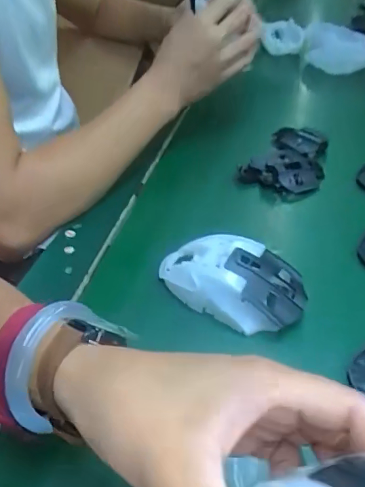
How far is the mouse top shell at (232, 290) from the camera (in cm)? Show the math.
Opposite edges: (167, 255), (300, 319)
Actual size: about 11.7 cm
Size in the image = sqrt((300 - 167)^2 + (319 - 255)^2) = 148 px
Focal length: about 440 px
Distance from the camera = focal length * actual size / size in the image = 440 * 11.7 / 148 = 34.8 cm
